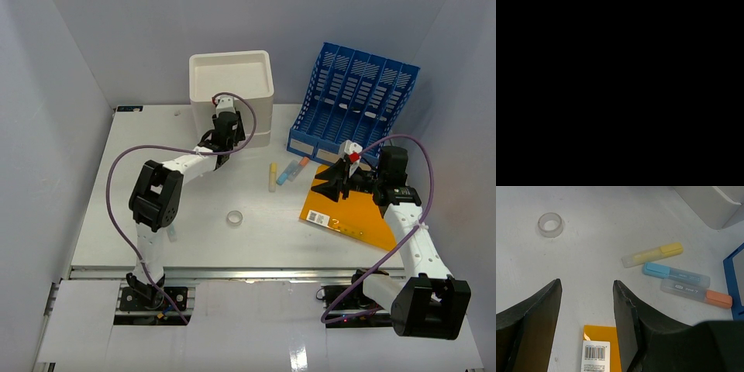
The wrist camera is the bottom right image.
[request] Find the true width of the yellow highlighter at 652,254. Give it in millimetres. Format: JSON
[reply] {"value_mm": 24}
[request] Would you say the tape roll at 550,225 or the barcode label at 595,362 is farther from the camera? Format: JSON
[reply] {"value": "tape roll"}
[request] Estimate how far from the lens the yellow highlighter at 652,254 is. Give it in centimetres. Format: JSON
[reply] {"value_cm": 38.8}
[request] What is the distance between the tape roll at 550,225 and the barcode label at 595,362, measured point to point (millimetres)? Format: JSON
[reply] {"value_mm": 276}
